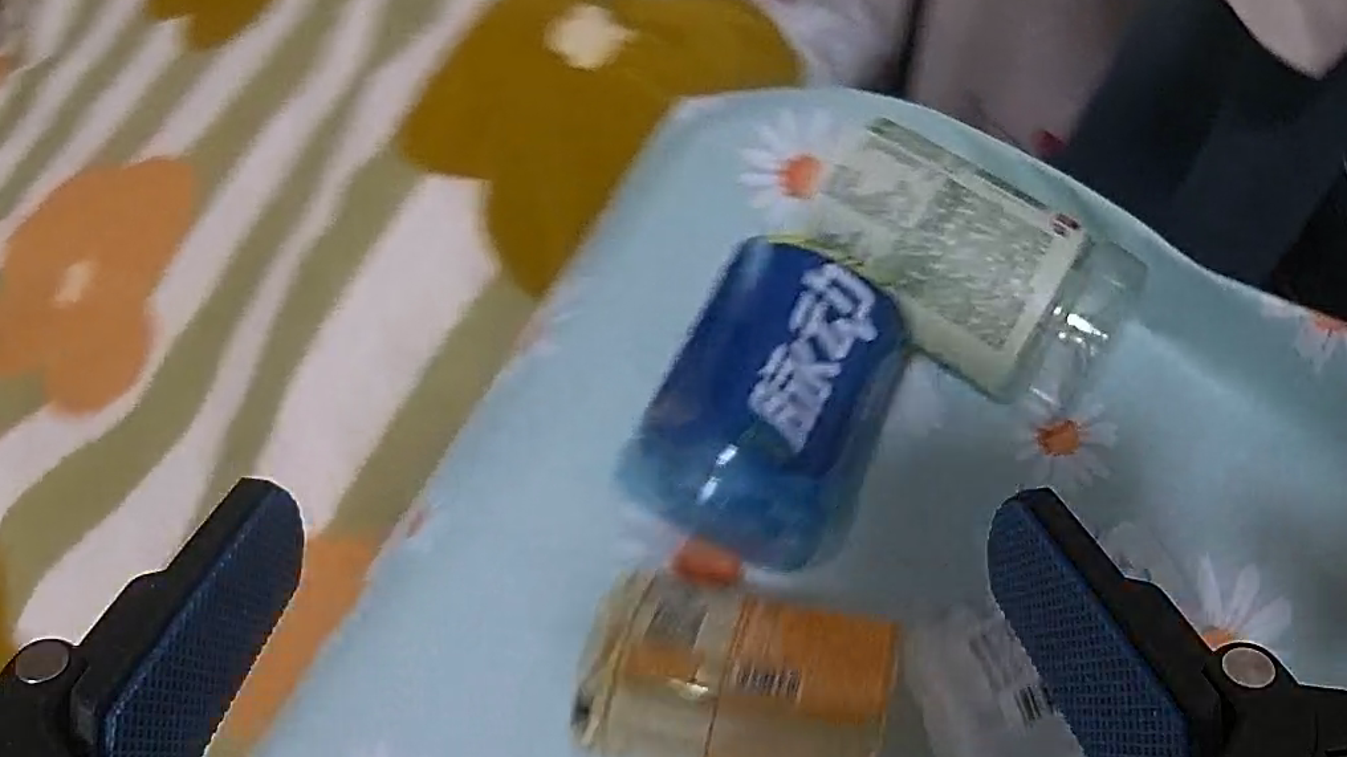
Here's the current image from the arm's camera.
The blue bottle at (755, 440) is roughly 6 centimetres across.
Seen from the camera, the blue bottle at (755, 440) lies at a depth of 21 centimetres.
